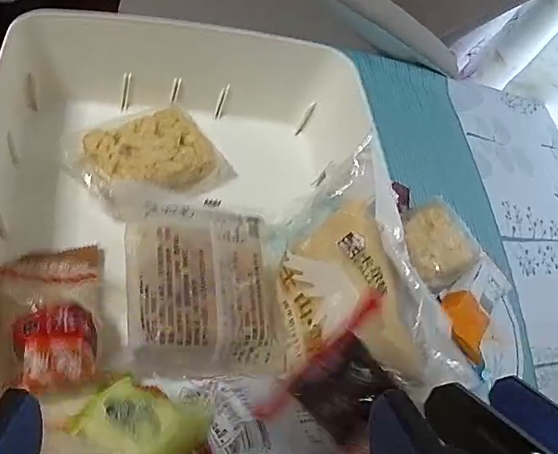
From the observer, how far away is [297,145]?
424 mm

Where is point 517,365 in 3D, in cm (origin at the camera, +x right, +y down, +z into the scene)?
(21.4, 11.6, 40.3)

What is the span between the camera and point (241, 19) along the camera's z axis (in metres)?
0.812

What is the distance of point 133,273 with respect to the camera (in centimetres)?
28.2

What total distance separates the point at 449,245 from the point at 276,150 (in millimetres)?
160

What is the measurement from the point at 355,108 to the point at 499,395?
0.224 m

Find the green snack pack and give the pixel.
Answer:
(141, 420)

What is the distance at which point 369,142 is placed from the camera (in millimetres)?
266

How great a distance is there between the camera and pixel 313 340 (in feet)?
0.965

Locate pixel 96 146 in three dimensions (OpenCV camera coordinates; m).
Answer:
(-0.121, -0.055, 0.324)

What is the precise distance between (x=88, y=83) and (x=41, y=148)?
0.061 meters

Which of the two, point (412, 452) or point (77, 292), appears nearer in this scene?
point (412, 452)

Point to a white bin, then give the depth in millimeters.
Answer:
(170,44), 340 millimeters

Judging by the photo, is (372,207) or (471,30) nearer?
(372,207)

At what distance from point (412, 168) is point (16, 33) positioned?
35.3 centimetres

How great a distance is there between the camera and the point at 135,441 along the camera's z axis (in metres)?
0.211

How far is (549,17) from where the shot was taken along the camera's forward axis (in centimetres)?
57.2

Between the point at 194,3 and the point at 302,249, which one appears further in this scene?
the point at 194,3

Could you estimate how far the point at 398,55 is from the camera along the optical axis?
54.5 centimetres
